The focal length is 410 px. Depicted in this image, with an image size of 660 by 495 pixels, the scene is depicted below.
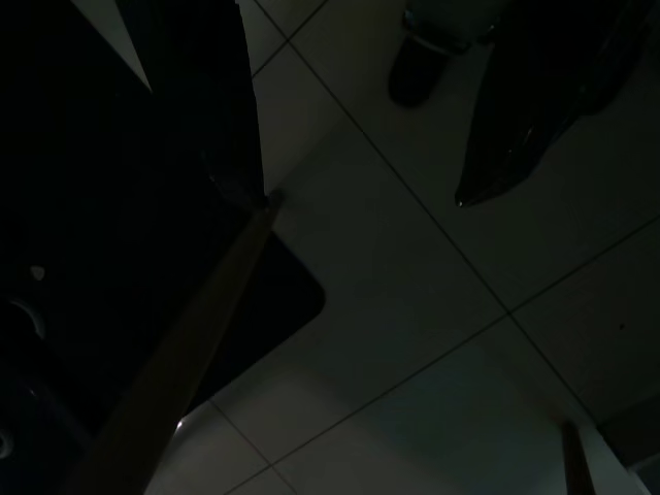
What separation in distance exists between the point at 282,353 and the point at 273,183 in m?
0.335

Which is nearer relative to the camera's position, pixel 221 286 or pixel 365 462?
pixel 221 286

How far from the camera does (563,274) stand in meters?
0.682

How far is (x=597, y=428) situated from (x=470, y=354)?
0.892 feet

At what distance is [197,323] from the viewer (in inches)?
15.95

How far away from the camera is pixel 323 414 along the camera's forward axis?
33.32 inches

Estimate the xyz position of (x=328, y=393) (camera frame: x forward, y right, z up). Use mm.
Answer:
(832, 3, -287)

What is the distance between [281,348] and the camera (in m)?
0.817

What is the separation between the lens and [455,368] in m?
0.768

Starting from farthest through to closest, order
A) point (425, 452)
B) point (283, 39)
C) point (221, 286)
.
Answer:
point (425, 452)
point (283, 39)
point (221, 286)

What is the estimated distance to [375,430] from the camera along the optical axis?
0.841 m

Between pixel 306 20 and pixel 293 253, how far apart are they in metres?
0.377

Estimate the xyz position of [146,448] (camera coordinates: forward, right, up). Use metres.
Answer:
(0.292, -0.127, -0.140)

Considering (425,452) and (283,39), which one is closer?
(283,39)

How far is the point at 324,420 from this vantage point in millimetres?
850

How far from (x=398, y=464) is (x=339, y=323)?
0.341 m

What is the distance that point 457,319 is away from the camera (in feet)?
2.423

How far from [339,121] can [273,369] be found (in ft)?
1.624

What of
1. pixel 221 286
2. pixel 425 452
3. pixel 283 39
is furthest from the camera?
pixel 425 452

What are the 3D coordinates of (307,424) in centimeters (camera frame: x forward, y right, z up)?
(85.9, -4.0, -36.1)

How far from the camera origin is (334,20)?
0.627m

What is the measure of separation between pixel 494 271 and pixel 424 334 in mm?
169
